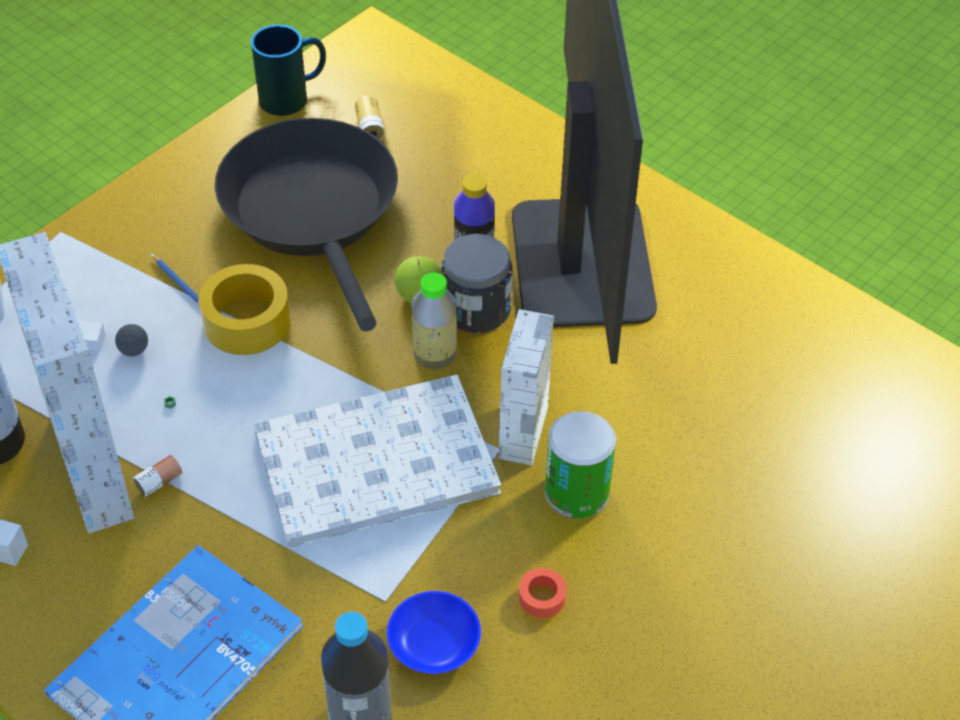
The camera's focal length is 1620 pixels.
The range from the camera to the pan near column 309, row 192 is 2.16 m.
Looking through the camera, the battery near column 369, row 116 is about 2.22 m away.
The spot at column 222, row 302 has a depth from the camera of 2.02 m.
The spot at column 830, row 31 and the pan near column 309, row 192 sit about 1.61 m from each other.
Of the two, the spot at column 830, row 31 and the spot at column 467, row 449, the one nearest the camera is the spot at column 467, row 449.
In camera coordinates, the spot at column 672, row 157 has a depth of 3.12 m.
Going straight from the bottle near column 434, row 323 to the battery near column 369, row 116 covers 0.44 m.
